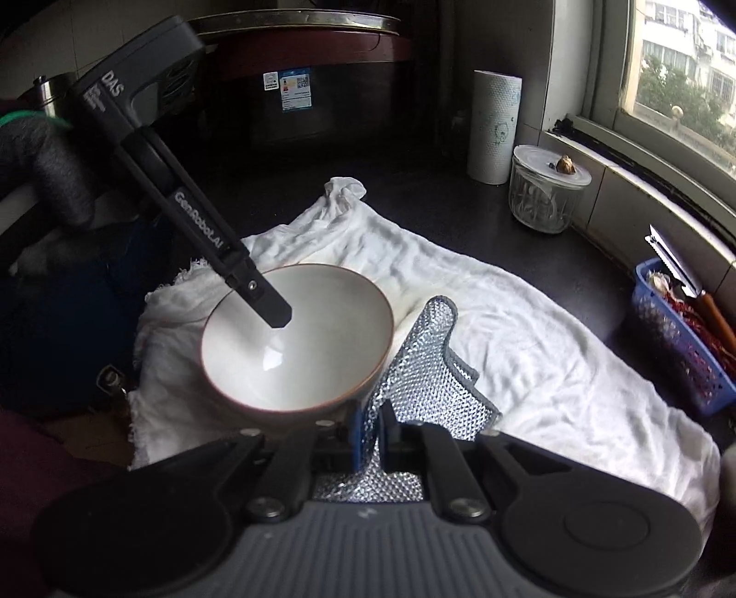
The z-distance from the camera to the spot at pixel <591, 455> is 18.5 centimetres.
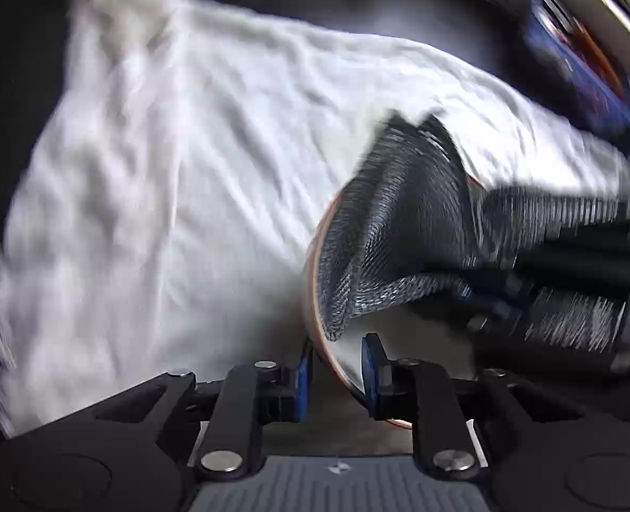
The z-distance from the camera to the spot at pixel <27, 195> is 15.7 centimetres.
